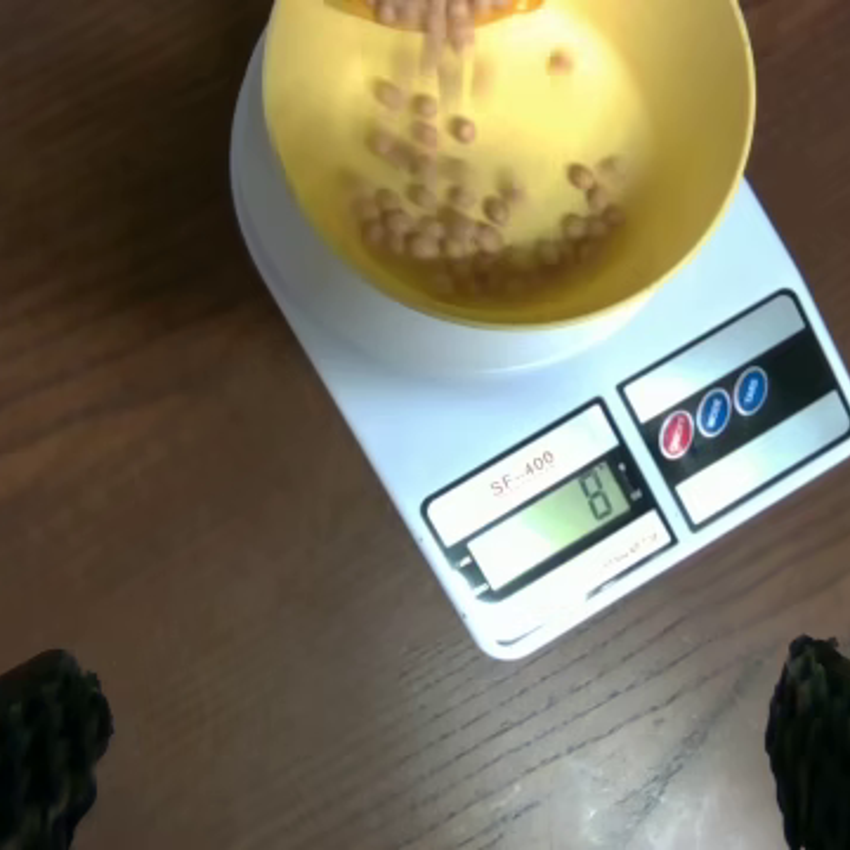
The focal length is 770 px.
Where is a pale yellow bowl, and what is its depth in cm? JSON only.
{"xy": [655, 102], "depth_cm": 21.2}
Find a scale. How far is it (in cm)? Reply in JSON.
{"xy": [582, 445], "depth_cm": 24.5}
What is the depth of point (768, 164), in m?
0.27
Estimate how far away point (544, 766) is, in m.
0.26
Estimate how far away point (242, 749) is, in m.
0.25
